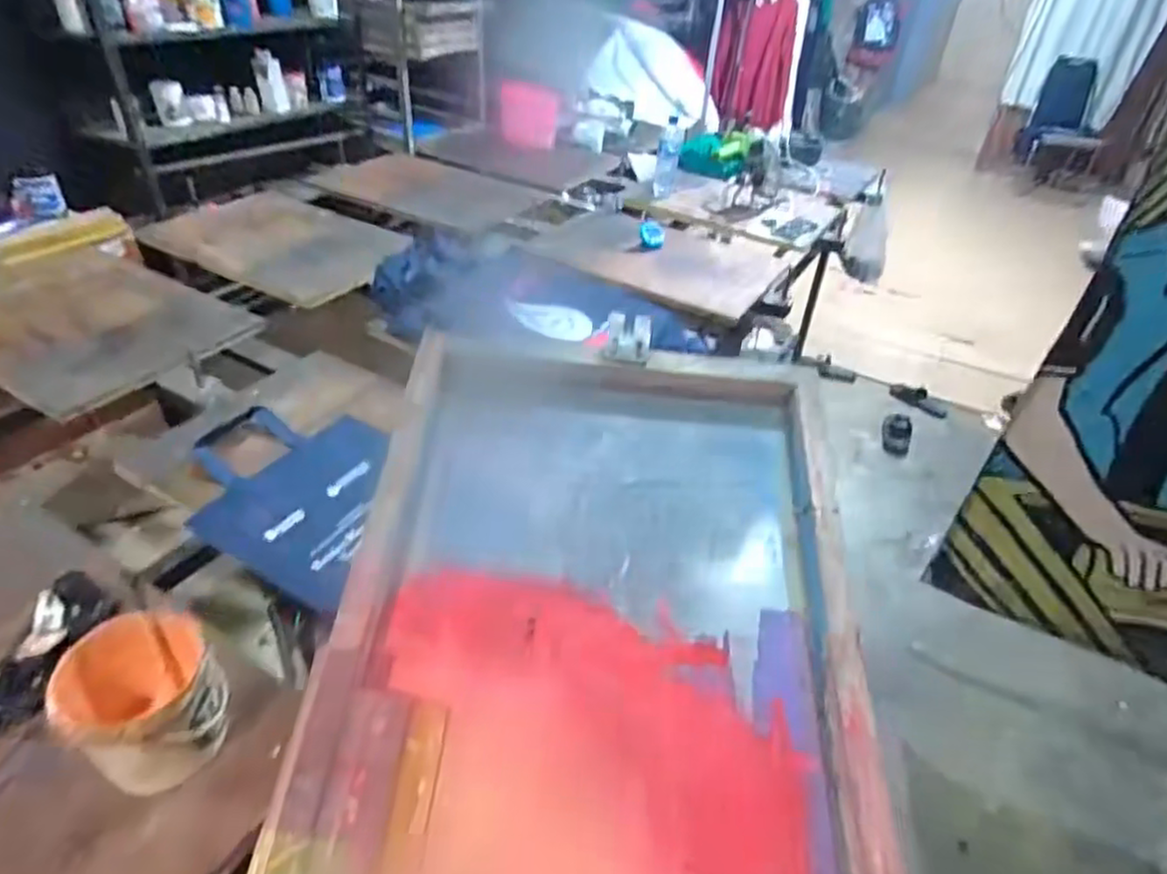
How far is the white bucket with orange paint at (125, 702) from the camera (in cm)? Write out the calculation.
Edges: (137, 610), (137, 796)
True size ≈ 17.7 cm
Apparent size = 796 - 610 = 186 px
Focal length ≈ 690 px
Distance = focal length × true size / apparent size = 690 × 17.7 / 186 = 65.7 cm
